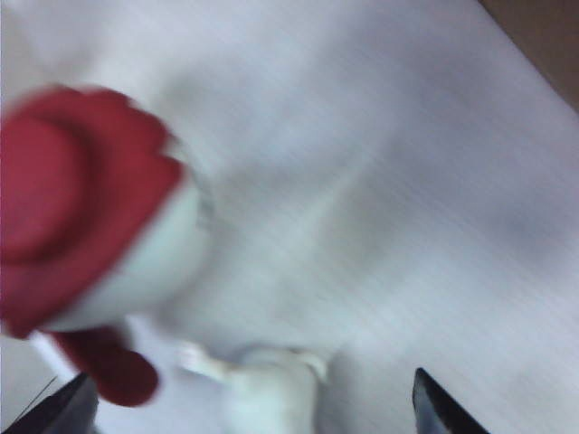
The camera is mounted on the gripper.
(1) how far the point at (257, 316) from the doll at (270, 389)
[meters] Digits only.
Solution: 0.025
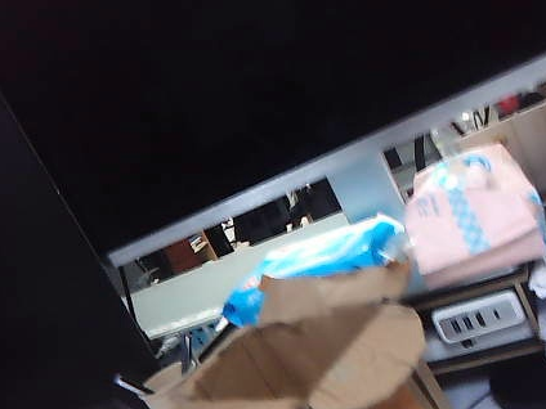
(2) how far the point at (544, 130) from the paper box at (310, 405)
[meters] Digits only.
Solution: 0.435
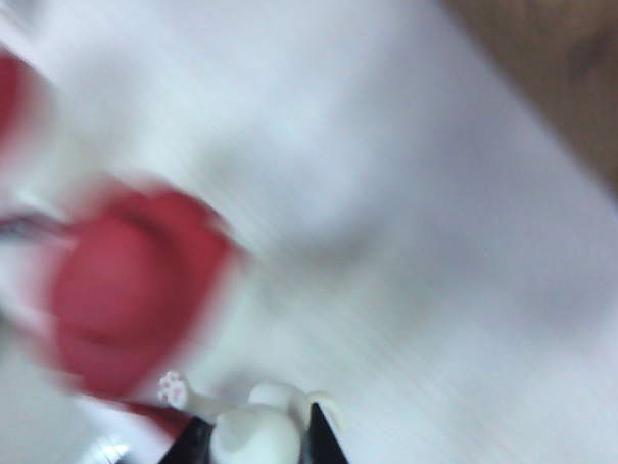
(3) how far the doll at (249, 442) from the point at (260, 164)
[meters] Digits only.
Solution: 0.151
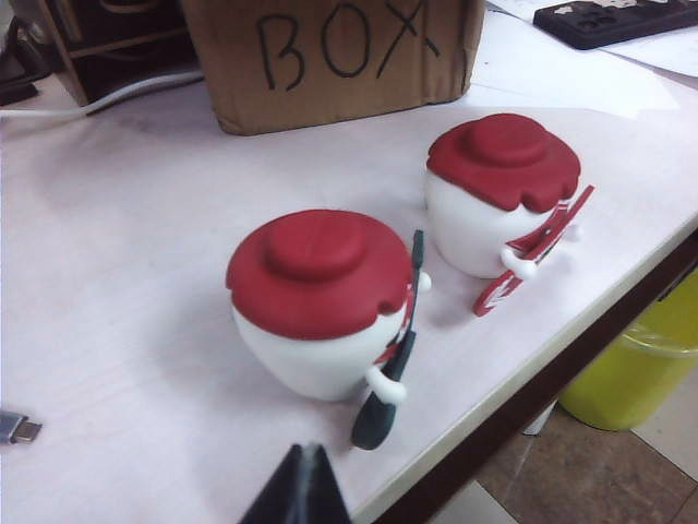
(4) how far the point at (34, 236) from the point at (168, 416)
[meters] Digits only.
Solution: 0.156
